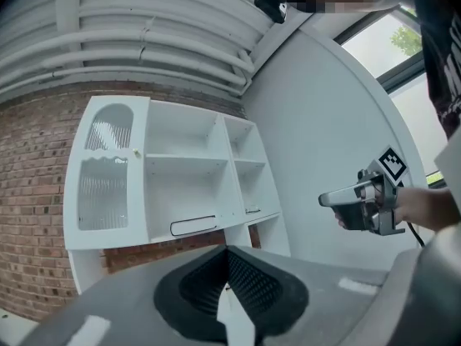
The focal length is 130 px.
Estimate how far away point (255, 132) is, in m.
0.838
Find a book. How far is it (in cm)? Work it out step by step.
Position in the image: (192, 225)
Endpoints: (170, 230), (216, 222)
Span in the image = √((216 − 170)² + (230 − 222)²) = 47 px
Actual span ≈ 16.0 cm
Distance from the camera = focal length × actual span ÷ span in the image = 130 × 16.0 ÷ 47 = 44.3 cm
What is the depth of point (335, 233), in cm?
64.6
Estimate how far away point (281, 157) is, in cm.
101.3
